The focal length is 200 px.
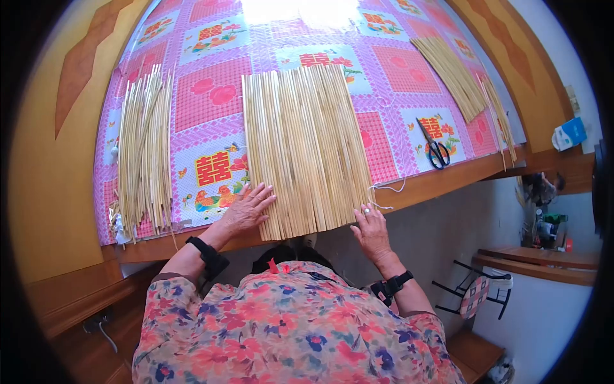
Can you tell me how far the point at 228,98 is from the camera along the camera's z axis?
54.4cm

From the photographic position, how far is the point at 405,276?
37.3 centimetres

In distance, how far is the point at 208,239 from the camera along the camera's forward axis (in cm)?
37.0

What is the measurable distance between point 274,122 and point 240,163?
0.152 meters

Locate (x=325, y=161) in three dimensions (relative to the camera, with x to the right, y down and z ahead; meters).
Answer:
(0.051, -0.081, 0.544)

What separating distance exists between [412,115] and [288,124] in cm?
45.0

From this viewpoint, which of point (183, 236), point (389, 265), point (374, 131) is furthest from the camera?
point (374, 131)

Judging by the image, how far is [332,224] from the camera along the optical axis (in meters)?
0.534

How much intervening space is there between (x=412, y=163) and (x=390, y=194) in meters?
0.140

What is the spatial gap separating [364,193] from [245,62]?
595 millimetres

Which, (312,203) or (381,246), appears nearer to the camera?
(381,246)

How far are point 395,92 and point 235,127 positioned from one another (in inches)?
22.39

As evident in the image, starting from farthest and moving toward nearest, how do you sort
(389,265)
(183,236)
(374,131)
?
(374,131)
(183,236)
(389,265)

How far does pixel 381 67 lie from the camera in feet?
1.989

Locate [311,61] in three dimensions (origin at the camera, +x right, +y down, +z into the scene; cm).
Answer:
(1.5, -44.7, 58.0)

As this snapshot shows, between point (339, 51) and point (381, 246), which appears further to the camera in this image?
point (339, 51)

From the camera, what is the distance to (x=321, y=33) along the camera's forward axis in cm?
59.3

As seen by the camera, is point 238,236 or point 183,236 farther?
point 183,236

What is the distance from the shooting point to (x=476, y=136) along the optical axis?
648mm

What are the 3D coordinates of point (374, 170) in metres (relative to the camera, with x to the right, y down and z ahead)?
(0.202, -0.059, 0.571)

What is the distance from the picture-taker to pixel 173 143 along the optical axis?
1.710 ft

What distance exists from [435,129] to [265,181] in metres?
0.645

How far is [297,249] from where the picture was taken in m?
1.178
